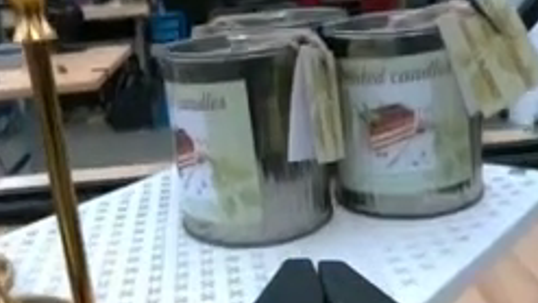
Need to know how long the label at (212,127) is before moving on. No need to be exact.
~7 centimeters
